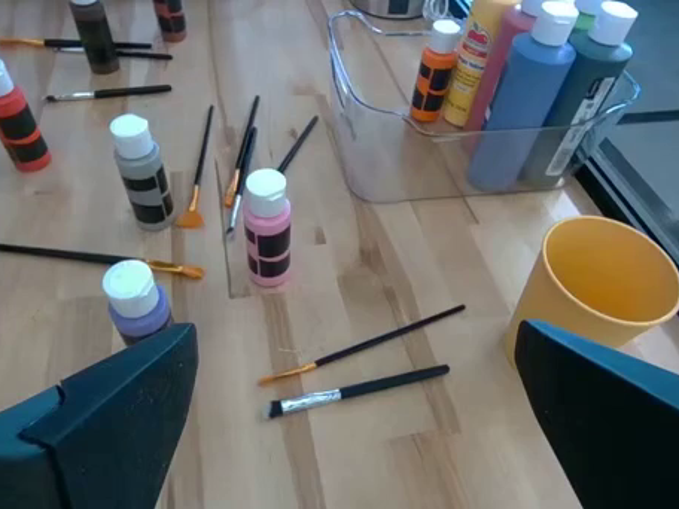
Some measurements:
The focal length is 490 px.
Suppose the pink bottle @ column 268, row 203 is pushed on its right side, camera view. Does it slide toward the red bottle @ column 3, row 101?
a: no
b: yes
b: yes

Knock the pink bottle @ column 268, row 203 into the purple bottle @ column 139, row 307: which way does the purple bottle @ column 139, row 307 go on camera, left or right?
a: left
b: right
a: left

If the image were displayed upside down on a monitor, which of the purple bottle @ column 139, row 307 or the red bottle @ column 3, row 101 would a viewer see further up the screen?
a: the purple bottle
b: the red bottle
a: the purple bottle

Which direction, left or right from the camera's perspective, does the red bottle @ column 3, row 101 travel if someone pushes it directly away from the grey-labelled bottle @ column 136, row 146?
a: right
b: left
b: left

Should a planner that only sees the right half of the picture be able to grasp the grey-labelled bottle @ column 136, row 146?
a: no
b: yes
a: no

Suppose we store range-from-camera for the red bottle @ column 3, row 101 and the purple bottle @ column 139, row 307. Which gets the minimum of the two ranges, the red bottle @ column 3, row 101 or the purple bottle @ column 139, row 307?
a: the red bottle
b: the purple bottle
b: the purple bottle

